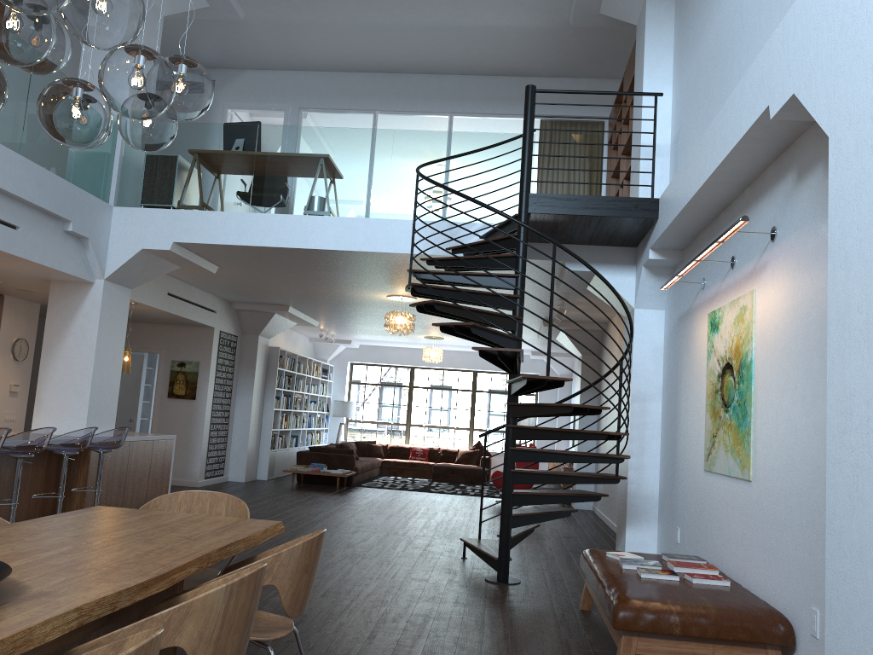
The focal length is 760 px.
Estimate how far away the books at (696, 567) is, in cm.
485.3
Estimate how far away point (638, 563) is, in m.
4.826
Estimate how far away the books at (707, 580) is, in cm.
452.5
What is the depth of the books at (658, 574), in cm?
457.8
